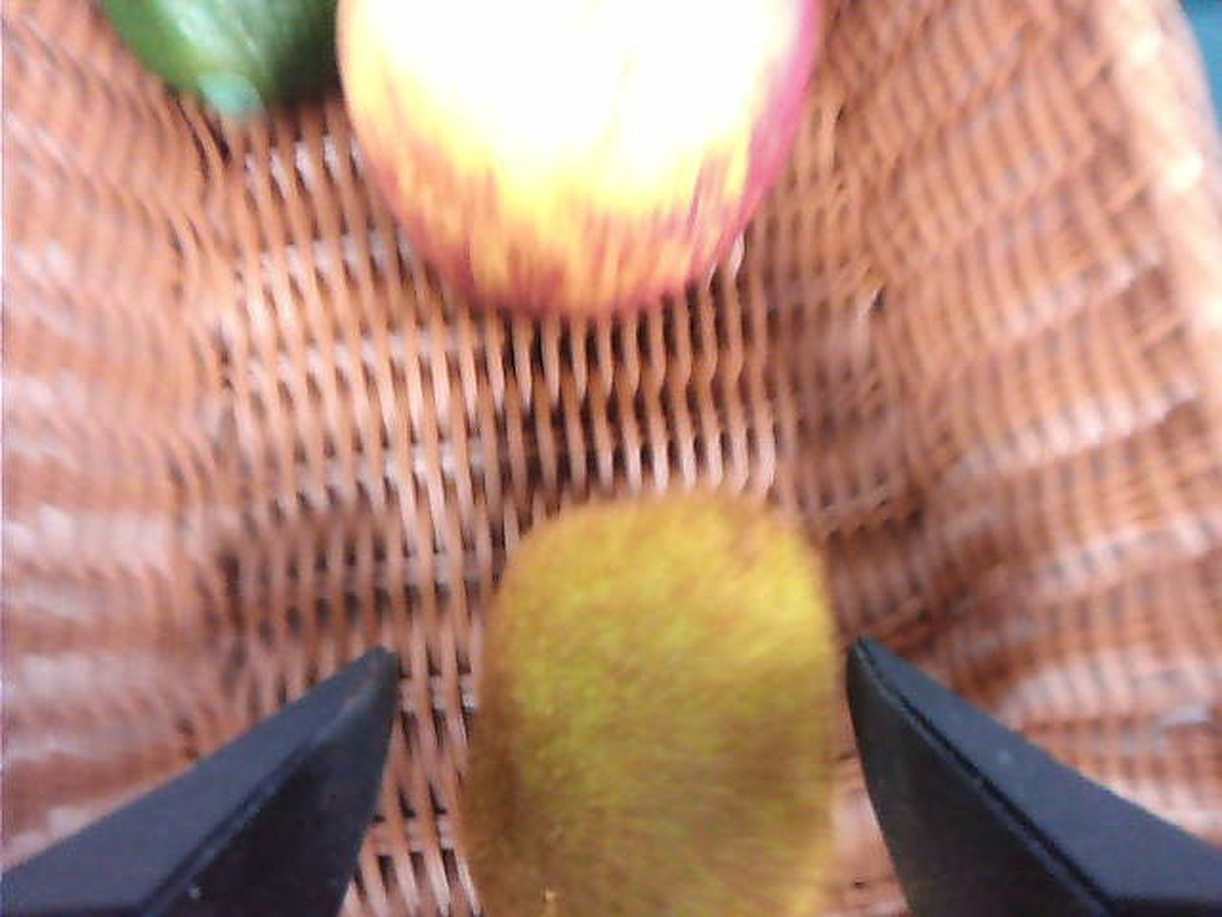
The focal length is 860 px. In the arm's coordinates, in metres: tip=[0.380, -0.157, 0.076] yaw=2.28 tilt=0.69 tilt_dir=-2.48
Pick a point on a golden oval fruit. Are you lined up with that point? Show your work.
Golden oval fruit: pixel (648, 707)
Where the gripper would land if lowered vertically: (632, 668)
Gap right in the image ≈ 0.001 m
Gap up in the image ≈ -0.006 m
Image right, in the arm's axes = (cos(yaw), sin(yaw)) = (cos(2.28), sin(2.28)) = (-0.651, 0.759)
Image up, in the arm's axes = (-sin(yaw), cos(yaw)) = (-0.759, -0.651)
Move = gap right · image right + gap up · image up = 0.001 · (-0.651, 0.759) + (-0.006) · (-0.759, -0.651) = (0.004, 0.005) m
Goal = tip + move = (0.380, -0.157) + (0.004, 0.005) = (0.384, -0.152) m
Length of the move = √(0.004² + 0.005²) = 0.006 m
Lined up (within 0.02 m)? 0.006 < 0.02, so yes
